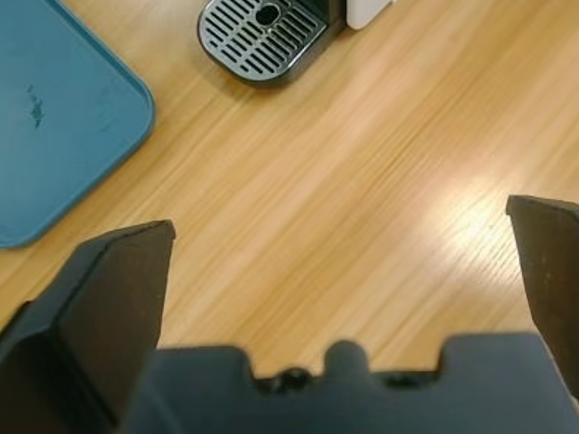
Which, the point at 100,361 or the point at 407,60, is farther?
the point at 407,60

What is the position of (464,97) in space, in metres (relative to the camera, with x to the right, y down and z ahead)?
(0.139, -0.096, 0.342)

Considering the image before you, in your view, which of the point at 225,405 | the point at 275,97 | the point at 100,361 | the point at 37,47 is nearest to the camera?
the point at 225,405

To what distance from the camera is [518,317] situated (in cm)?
29.9

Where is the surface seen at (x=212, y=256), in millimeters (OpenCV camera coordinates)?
(-58, 30, 337)

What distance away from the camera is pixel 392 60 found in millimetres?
356

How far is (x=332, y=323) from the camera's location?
1.032 feet

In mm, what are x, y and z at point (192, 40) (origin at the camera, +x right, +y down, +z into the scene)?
(-78, -144, 380)

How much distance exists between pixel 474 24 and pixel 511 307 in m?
0.231

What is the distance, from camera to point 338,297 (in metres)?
0.318

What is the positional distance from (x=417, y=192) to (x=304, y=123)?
4.11 inches

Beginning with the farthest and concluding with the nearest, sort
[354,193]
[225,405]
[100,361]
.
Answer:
1. [354,193]
2. [100,361]
3. [225,405]

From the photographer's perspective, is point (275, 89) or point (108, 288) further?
point (275, 89)

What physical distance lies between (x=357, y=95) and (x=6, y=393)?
0.325 metres

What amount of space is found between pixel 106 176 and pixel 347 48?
216 mm

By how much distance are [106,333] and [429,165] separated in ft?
0.953

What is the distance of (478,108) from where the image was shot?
339 mm

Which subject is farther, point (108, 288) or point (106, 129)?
point (106, 129)

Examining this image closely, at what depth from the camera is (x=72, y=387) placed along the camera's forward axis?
8.1 centimetres

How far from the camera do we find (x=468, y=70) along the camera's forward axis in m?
0.347

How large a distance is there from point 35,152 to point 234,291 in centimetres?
19.4

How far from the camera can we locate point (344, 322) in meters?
0.313

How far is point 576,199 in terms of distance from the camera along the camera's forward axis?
0.313m
